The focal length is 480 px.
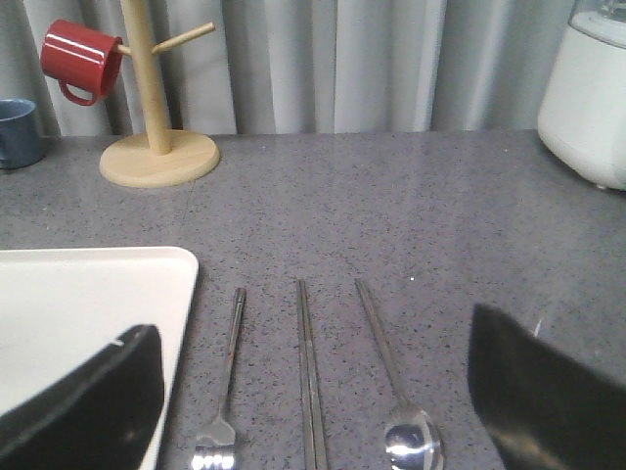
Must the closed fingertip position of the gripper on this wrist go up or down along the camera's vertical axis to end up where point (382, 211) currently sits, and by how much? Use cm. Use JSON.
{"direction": "up", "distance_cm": 4.5}

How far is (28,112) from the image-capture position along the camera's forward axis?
0.599 meters

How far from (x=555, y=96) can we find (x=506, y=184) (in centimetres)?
12.4

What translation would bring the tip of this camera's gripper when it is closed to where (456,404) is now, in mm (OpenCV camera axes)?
(98, 93, 219)

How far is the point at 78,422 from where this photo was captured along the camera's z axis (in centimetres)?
7.7

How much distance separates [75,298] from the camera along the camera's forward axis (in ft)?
1.364

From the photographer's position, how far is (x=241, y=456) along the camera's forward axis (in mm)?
304

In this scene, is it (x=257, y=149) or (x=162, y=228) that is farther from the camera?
(x=257, y=149)

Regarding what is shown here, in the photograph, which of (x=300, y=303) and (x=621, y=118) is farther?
(x=621, y=118)

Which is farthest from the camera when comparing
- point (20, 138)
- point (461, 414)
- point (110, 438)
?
point (20, 138)

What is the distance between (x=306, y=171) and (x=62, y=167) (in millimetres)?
309

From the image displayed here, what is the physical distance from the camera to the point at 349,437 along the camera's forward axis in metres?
0.315

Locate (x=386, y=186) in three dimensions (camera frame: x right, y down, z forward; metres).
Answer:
(0.093, -0.045, 0.586)

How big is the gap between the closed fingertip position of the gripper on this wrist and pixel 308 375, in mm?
249

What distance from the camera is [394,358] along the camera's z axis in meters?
0.368

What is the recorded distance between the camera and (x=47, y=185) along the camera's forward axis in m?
0.576

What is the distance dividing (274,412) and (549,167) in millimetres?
490

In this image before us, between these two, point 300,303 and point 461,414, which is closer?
point 461,414

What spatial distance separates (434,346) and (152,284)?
24.8cm

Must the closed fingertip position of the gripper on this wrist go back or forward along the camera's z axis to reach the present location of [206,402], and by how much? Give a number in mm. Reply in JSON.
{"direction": "forward", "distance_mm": 218}

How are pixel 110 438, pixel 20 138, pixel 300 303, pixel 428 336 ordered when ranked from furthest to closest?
pixel 20 138 > pixel 300 303 > pixel 428 336 > pixel 110 438

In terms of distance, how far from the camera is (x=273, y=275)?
0.446m

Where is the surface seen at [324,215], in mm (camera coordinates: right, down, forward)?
(16, -9, 529)

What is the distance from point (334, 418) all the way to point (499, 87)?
558 mm

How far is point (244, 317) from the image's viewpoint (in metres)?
0.401

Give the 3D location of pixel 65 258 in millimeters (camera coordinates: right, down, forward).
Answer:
(-229, 32, 454)

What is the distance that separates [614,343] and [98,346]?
1.323 feet
